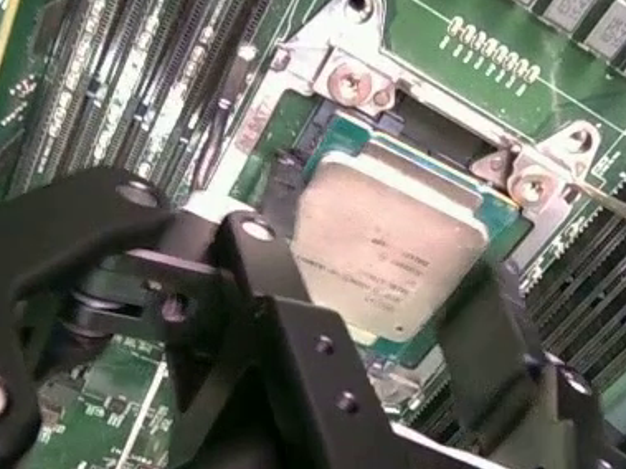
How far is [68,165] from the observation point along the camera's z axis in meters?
0.145

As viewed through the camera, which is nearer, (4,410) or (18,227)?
(4,410)

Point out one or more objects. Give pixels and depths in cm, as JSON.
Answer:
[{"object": "cpu", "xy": [390, 241], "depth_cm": 14.6}]

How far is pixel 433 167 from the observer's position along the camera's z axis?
0.458 ft

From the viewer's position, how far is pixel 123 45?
132 millimetres

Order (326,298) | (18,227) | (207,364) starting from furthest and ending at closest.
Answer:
(326,298) > (207,364) > (18,227)

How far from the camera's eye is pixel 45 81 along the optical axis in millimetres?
135

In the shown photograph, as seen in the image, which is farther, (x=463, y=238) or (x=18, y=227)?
(x=463, y=238)

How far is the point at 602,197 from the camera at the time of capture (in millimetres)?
129

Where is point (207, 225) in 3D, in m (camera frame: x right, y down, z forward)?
(-0.019, -0.002, 0.121)

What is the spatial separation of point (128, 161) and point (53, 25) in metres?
0.032

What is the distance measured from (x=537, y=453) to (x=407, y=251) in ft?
0.189

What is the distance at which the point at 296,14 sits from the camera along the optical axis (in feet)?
0.426

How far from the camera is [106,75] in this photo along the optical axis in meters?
0.135

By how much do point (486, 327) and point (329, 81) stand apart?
2.37 inches

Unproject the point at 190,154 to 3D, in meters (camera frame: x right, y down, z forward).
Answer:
(-0.026, -0.017, 0.144)

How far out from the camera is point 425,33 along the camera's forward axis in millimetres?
131

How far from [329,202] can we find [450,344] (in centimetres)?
4.3
